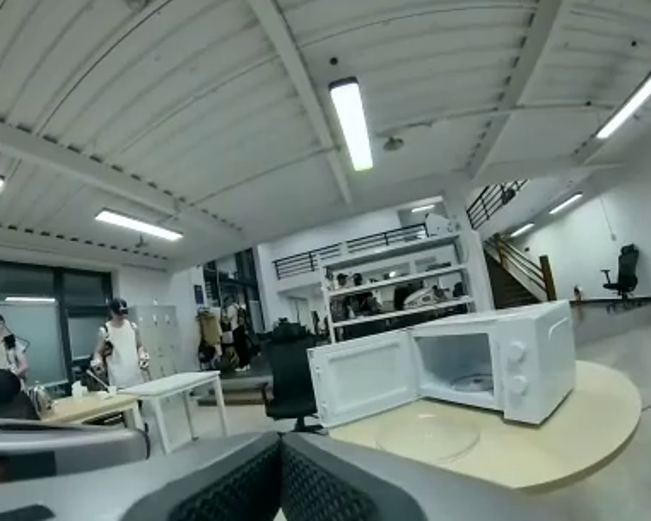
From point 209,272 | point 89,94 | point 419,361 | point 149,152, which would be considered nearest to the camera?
point 419,361

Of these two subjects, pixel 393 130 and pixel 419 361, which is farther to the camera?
pixel 393 130

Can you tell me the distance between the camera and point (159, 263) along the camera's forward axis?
14.260 ft

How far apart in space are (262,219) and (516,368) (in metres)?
4.072

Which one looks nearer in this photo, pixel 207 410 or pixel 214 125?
pixel 214 125

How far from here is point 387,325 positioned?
375.3 cm

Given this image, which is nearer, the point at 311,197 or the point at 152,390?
the point at 152,390

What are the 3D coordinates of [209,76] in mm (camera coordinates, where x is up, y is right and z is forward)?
(1356, -766, 1587)

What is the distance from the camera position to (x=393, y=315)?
131.95 inches

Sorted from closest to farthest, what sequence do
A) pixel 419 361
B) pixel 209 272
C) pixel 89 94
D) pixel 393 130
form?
pixel 419 361 → pixel 89 94 → pixel 393 130 → pixel 209 272

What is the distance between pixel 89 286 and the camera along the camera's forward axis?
126.31 inches

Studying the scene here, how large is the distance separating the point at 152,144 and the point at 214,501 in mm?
2692

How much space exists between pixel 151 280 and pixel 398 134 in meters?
4.550

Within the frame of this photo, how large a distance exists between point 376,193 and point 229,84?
2744 millimetres

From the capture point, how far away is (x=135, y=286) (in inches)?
148.96

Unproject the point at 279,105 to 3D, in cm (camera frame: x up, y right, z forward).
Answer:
(132.9, -35.0, 206.5)

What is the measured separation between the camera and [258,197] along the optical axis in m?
3.471

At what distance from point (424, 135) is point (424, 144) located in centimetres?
18.3

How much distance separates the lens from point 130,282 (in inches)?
145.81

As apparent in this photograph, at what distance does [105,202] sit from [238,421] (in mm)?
3152

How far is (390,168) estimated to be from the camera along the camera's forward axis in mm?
3504

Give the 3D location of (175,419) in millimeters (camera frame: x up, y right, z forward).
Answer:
(-2071, -1958, 2637)

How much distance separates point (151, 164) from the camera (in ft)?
7.233
